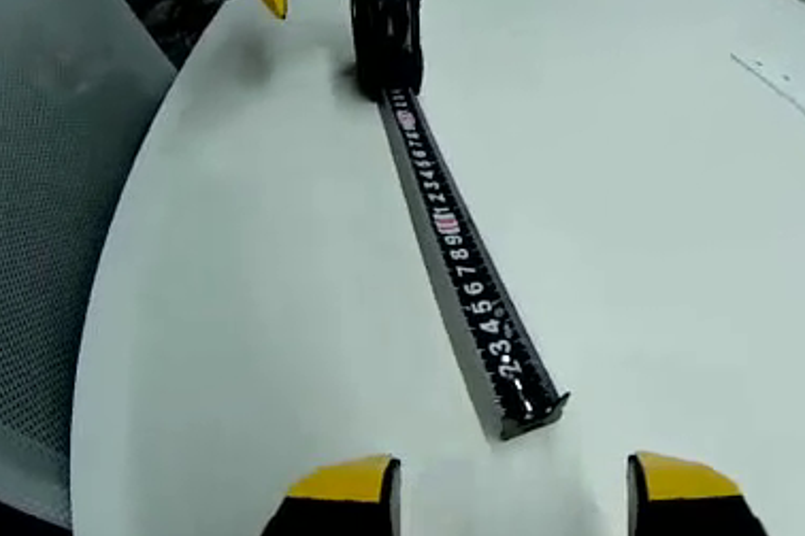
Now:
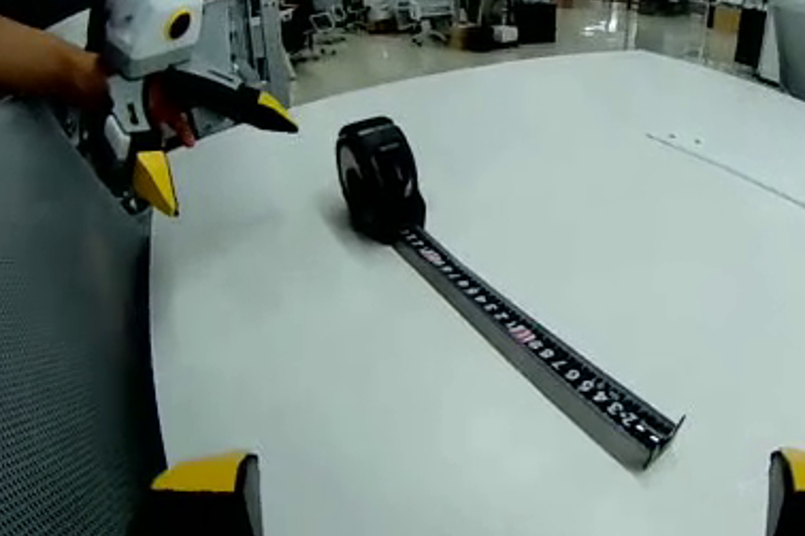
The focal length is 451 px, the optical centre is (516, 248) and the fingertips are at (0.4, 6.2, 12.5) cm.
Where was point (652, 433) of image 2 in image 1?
[528, 398]
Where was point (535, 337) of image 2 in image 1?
[459, 231]
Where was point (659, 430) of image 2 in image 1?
[536, 398]
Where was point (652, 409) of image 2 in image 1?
[542, 366]
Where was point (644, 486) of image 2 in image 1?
[497, 457]
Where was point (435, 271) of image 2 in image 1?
[401, 136]
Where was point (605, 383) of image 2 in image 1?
[505, 312]
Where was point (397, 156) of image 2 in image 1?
[393, 7]
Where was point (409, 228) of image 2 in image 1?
[401, 88]
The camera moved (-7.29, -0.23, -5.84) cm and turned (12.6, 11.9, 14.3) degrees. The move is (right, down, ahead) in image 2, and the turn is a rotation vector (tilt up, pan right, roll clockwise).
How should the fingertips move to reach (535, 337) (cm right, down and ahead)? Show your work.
In image 1: (459, 231)
Lens distortion: small
With the camera's turn undone = (459, 231) rotated by (-12.6, -11.9, -14.3) degrees = (368, 360)
Shift in x = 368 - 535 = -167 px
Pixels from centre = 368 - 516 = -148 px
Depth = (focal length · move right - pixels from centre · move ahead) / shift = (451 · (-7.29) - (-148) · (-5.84)) / (-167) = (-3287.79 - 864.32) / (-167) = -4152.11 / (-167) = 24.9 cm
Right of the camera = (x - centre x) · depth / focal length = (535 - 516) · 24.9 / 451 = 1.0 cm
Down from the camera = (y - centre y) · depth / focal length = (337 - 248) · 24.9 / 451 = 4.9 cm
Offset = (right, down, depth) - fingertips = (1.0, 4.9, 24.9) - (0.4, 6.2, 12.5) = (0.6, -1.3, 12.4) cm
Is that point where the fingertips would close? no
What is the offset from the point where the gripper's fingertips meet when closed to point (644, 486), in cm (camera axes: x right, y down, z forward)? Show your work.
In image 1: (497, 457)
Lens distortion: too large to triangulate
Depth ≈ 18.4 cm
Right of the camera ≈ 6.0 cm
Down from the camera ≈ 11.1 cm
Offset = (right, down, depth) - fingertips = (6.0, 11.1, 18.4) - (0.4, 6.2, 12.5) = (5.6, 4.9, 5.9) cm
Is that point where the fingertips would close? no
